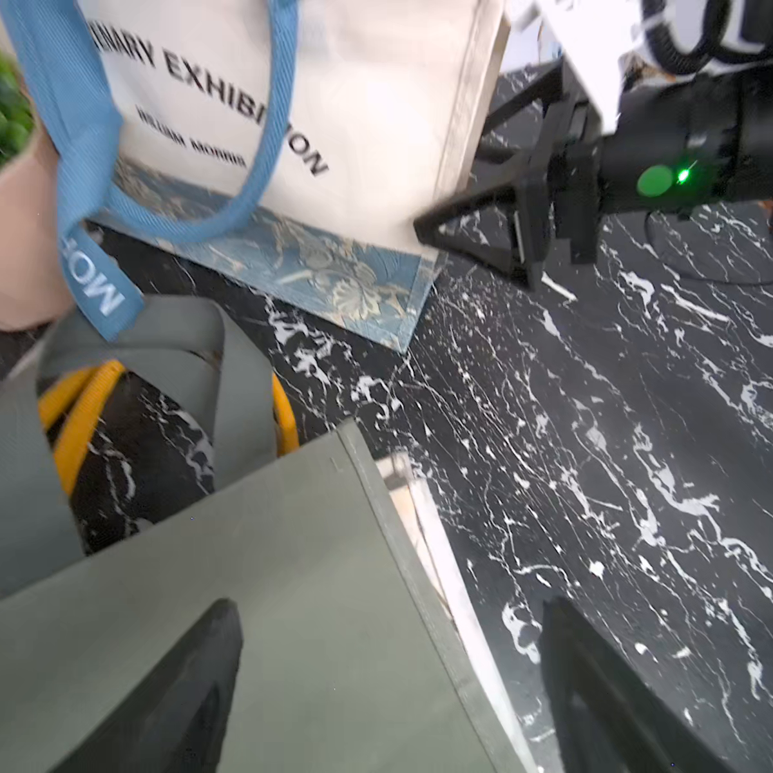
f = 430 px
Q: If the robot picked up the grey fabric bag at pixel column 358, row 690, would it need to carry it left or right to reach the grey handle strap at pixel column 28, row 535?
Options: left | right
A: left
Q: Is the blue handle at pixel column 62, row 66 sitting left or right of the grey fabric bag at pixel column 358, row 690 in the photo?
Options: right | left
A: left
